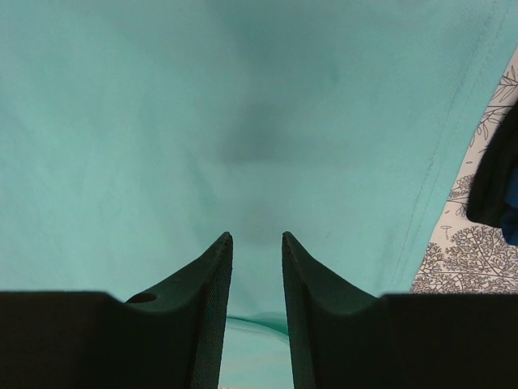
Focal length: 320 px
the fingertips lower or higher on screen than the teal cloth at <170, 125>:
Lower.
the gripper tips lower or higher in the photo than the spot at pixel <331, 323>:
Higher.
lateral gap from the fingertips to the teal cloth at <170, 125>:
2.1 inches to the left.
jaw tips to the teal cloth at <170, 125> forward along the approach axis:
3.2 inches.
